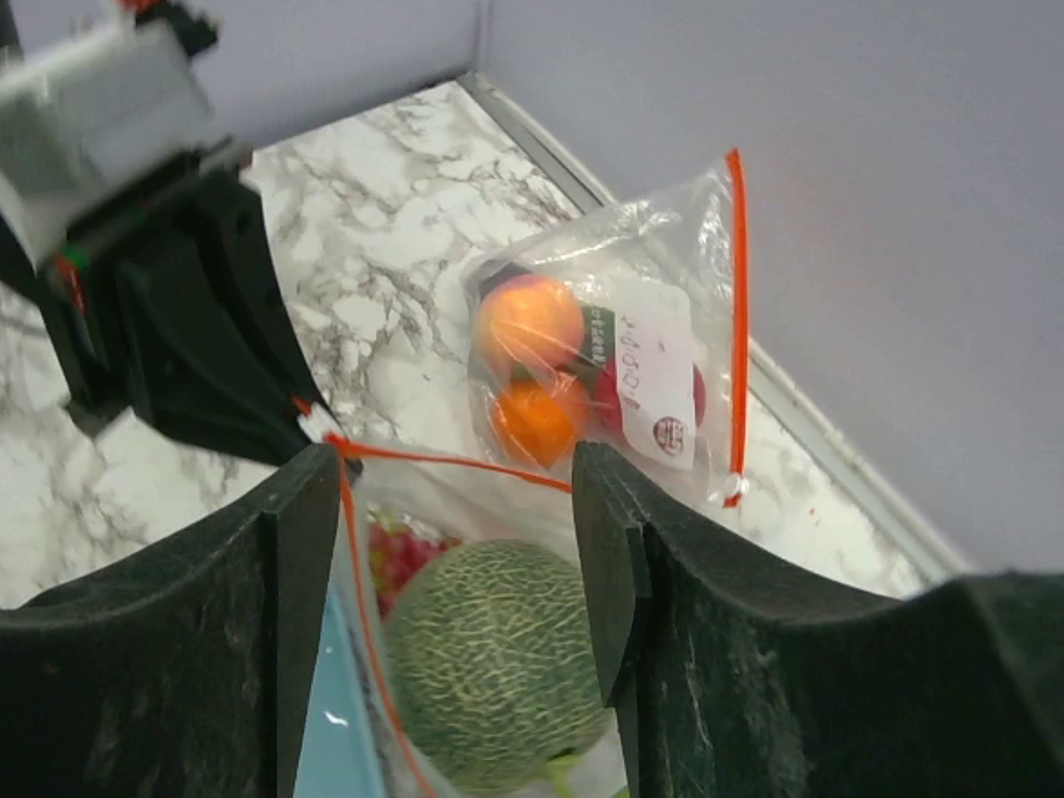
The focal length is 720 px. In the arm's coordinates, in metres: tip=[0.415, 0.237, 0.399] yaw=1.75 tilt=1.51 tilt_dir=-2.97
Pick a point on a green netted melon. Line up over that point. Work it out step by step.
Green netted melon: pixel (487, 634)
Spot straight below the gripper: (465, 683)
Offset right in the picture ≈ 0.011 m
Offset up in the picture ≈ 0.020 m
Picture right, in the arm's axes = (cos(yaw), sin(yaw)) = (cos(1.75), sin(1.75)) = (-0.178, 0.984)
Picture up, in the arm's axes = (-sin(yaw), cos(yaw)) = (-0.984, -0.178)
Move = offset right · picture right + offset up · picture up = 0.011 · (-0.178, 0.984) + 0.020 · (-0.984, -0.178) = (-0.022, 0.007) m
Goal = tip + move = (0.415, 0.237) + (-0.022, 0.007) = (0.393, 0.244) m
Length of the move = √((-0.022)² + 0.007²) = 0.023 m
Lined up before moving (within 0.02 m)? 0.023 ≥ 0.02, so no
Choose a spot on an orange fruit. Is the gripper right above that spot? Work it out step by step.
Orange fruit: pixel (540, 422)
Spot straight below the gripper: (465, 683)
Offset right in the picture ≈ 0.052 m
Offset up in the picture ≈ 0.193 m
Picture right, in the arm's axes = (cos(yaw), sin(yaw)) = (cos(1.75), sin(1.75)) = (-0.178, 0.984)
Picture up, in the arm's axes = (-sin(yaw), cos(yaw)) = (-0.984, -0.178)
Move = offset right · picture right + offset up · picture up = 0.052 · (-0.178, 0.984) + 0.193 · (-0.984, -0.178) = (-0.199, 0.017) m
Goal = tip + move = (0.415, 0.237) + (-0.199, 0.017) = (0.216, 0.254) m
Length of the move = √((-0.199)² + 0.017²) = 0.200 m
Lined up (within 0.02 m)? 0.200 ≥ 0.02, so no
